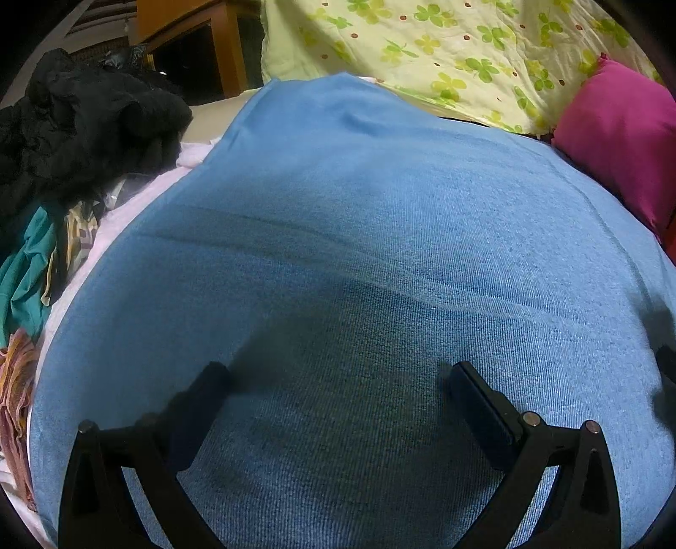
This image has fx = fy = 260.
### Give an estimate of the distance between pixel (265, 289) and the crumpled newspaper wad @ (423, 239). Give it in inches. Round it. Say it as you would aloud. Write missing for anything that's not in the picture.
missing

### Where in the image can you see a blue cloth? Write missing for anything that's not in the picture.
(360, 237)

